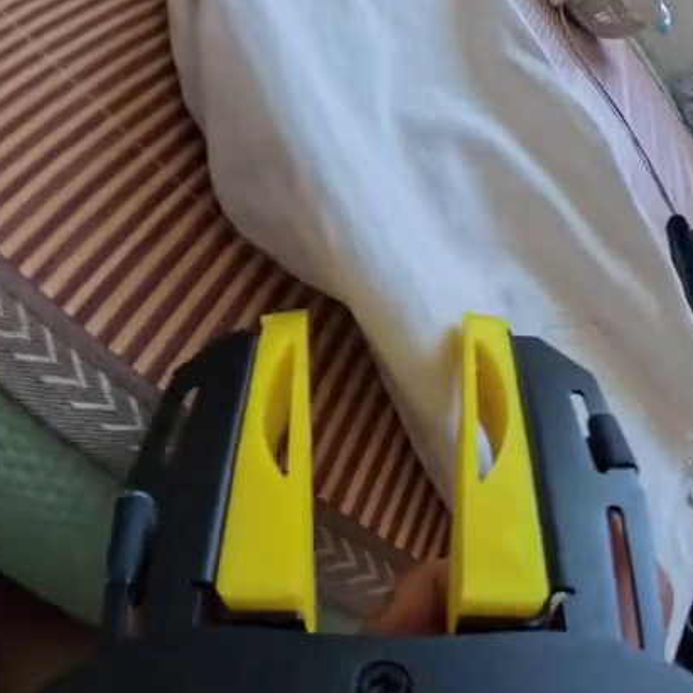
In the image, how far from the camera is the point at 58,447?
0.561 ft

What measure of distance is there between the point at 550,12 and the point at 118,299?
0.91 meters

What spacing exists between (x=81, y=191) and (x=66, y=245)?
2.6 centimetres

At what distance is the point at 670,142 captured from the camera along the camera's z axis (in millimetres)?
946

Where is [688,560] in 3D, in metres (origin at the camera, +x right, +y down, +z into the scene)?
(0.318, 0.209, 0.349)

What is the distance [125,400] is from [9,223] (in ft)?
0.30

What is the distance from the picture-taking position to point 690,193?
3.001 feet

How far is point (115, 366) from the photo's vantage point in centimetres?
18.5

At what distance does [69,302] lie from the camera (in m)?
0.18

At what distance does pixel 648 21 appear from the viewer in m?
0.66

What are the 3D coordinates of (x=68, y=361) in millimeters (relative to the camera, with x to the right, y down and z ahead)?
(-114, 7, 176)

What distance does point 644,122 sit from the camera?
0.83m

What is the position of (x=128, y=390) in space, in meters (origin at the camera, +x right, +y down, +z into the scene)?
(-0.091, 0.019, 0.187)

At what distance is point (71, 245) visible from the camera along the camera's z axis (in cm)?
18.2

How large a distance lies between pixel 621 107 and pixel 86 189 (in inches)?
37.03

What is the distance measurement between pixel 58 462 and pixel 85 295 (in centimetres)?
6.9

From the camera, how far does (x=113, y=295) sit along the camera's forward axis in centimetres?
18.7
